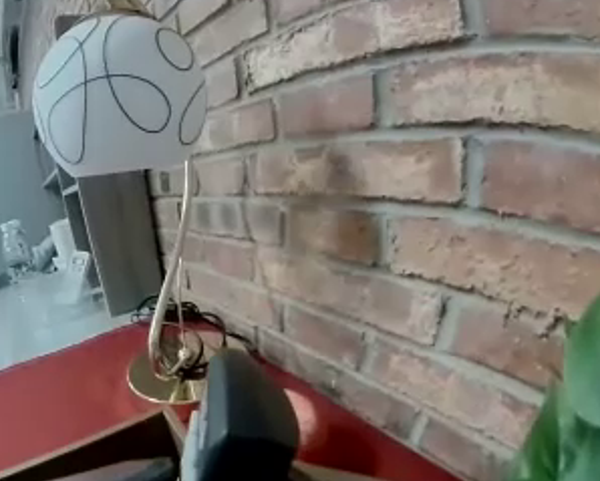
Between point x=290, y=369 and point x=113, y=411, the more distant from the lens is point x=290, y=369.
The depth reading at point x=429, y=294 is 23.4 centimetres.
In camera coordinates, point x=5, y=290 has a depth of 71.3 centimetres.
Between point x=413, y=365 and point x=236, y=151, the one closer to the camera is point x=413, y=365.
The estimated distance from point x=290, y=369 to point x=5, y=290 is 104.2 centimetres.
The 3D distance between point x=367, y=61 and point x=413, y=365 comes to 24.6 centimetres.
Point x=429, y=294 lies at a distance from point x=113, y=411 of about 33.7 centimetres.
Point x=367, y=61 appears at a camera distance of 24.0 centimetres.
